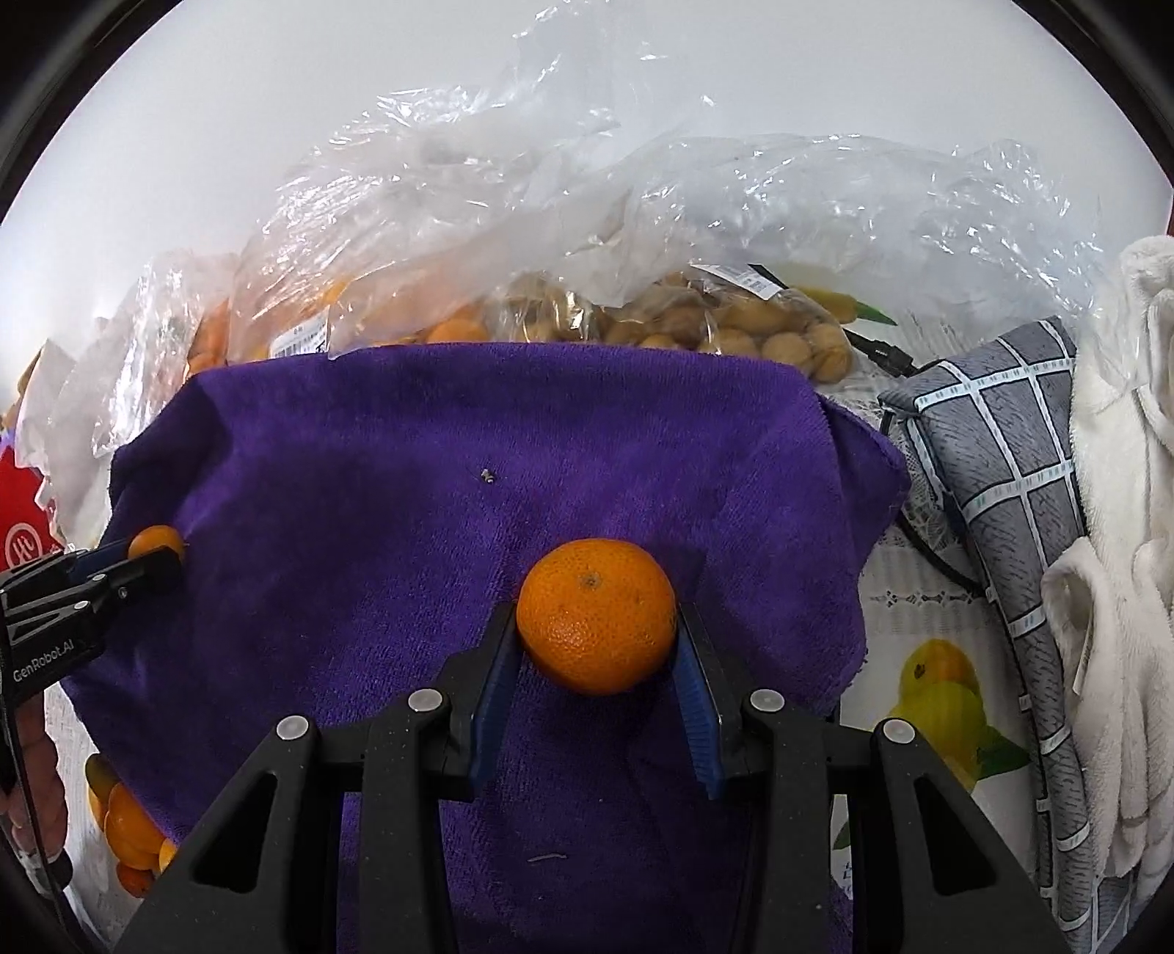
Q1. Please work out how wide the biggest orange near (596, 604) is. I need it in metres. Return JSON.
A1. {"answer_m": 0.038}

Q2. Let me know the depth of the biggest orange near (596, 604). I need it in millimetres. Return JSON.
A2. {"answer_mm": 98}

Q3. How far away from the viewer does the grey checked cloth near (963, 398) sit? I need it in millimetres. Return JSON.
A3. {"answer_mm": 122}

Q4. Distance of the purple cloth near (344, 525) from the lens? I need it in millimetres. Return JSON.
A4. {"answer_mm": 158}

